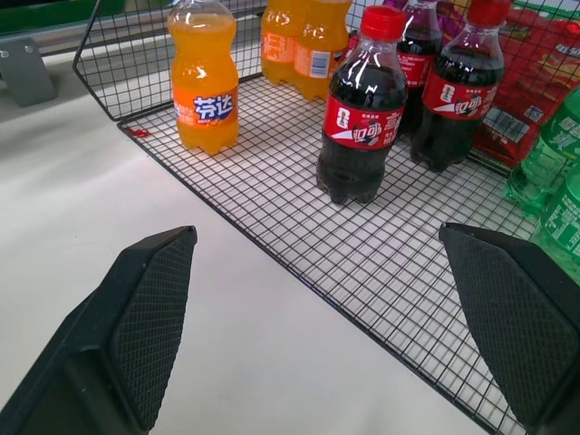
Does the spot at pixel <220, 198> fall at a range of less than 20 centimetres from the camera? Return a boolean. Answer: false
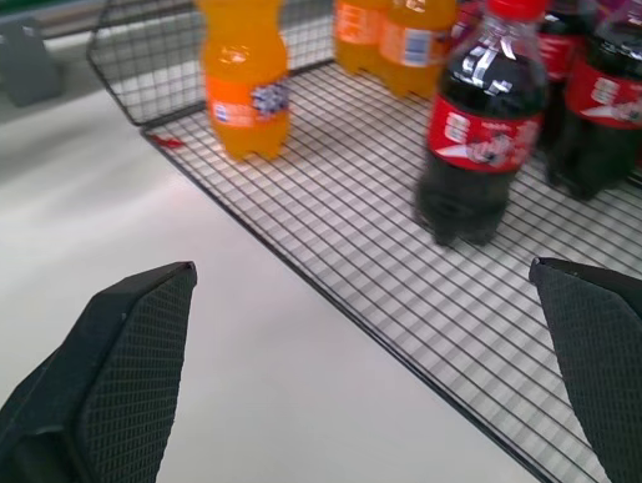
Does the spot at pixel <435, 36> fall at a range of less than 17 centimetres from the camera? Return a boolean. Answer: false
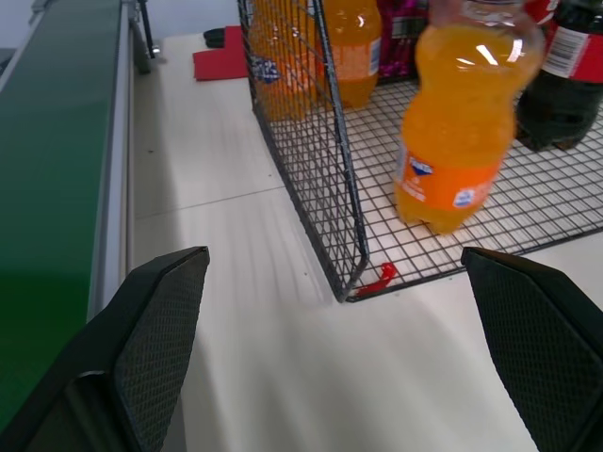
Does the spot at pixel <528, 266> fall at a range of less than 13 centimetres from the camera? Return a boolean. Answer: true
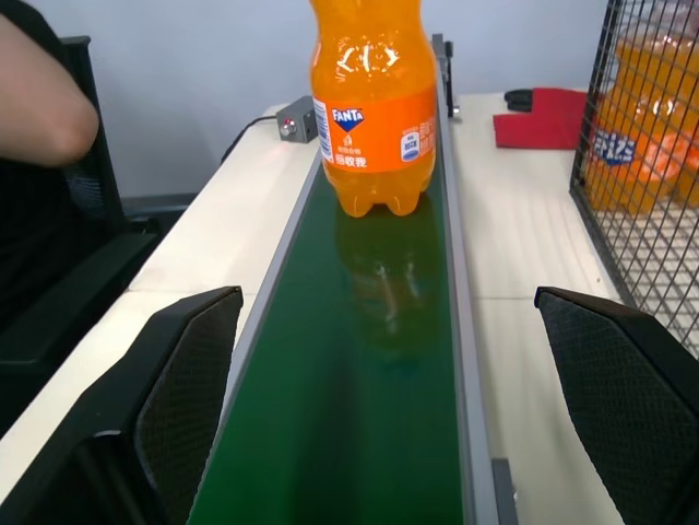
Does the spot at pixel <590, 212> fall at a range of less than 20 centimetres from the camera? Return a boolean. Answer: false
